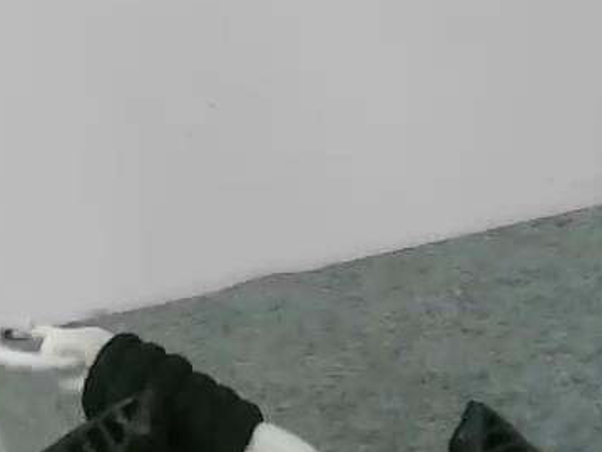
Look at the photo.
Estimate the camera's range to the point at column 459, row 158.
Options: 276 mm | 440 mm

440 mm

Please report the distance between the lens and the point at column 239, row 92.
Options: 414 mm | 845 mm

414 mm

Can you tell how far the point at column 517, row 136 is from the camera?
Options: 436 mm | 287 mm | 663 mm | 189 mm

436 mm

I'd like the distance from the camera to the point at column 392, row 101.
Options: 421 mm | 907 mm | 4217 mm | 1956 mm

421 mm

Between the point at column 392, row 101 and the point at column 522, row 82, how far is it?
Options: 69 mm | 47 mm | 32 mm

69 mm

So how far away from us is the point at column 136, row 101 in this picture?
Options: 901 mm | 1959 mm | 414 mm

414 mm

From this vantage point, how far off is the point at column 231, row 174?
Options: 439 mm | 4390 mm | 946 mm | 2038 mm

439 mm

